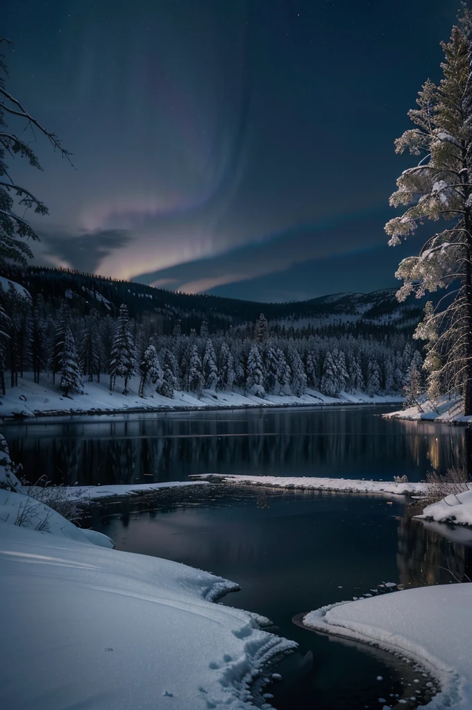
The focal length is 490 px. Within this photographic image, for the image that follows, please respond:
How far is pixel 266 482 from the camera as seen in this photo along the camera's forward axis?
2366cm

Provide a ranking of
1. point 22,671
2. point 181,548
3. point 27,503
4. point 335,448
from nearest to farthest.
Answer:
point 22,671, point 27,503, point 181,548, point 335,448

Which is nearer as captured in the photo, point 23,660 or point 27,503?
point 23,660

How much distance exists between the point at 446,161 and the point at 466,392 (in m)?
7.25

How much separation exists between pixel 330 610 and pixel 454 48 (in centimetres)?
1630

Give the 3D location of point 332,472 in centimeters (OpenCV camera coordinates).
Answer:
(554, 678, 2814)

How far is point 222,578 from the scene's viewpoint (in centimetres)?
1092

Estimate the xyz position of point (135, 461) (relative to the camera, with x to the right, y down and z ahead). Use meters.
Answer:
(-6.58, 6.94, 31.80)

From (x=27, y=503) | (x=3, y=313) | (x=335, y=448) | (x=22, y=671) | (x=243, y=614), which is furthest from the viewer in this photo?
(x=335, y=448)

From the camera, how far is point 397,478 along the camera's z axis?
23141mm

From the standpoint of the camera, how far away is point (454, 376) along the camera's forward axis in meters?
15.4

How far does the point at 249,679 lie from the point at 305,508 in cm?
1283

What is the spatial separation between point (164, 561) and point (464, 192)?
45.1 feet

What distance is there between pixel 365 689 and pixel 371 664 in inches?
26.9

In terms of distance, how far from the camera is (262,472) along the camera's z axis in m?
28.4

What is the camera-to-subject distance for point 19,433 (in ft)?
161

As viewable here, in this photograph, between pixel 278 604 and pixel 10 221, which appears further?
pixel 10 221

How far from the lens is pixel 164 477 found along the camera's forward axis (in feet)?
87.2

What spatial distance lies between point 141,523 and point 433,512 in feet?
32.6

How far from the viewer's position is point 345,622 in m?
8.45

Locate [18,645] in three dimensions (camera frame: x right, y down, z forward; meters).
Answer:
(-1.96, 2.63, 4.40)

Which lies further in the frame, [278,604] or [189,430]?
[189,430]

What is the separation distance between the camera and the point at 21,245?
15.9 meters
